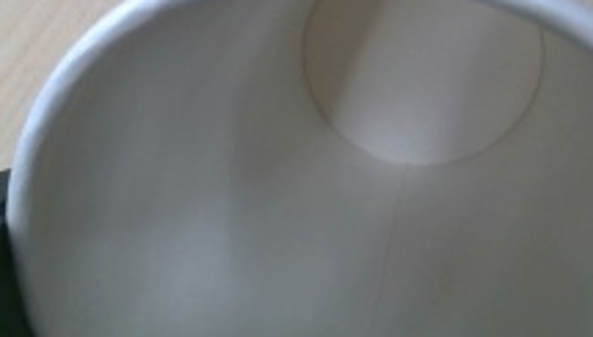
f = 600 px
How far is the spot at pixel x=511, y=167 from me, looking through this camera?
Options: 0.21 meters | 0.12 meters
0.12 meters
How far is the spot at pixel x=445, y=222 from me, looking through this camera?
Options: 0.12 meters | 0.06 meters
0.12 meters
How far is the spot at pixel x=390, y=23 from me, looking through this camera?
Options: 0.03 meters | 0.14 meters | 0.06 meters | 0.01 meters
0.14 meters
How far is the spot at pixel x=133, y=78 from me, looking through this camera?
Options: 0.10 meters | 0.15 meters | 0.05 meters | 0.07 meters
0.07 meters
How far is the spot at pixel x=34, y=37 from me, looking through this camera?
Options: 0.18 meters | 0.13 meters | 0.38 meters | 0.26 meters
0.18 meters
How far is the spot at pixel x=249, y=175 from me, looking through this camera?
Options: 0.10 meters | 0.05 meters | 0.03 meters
0.10 meters
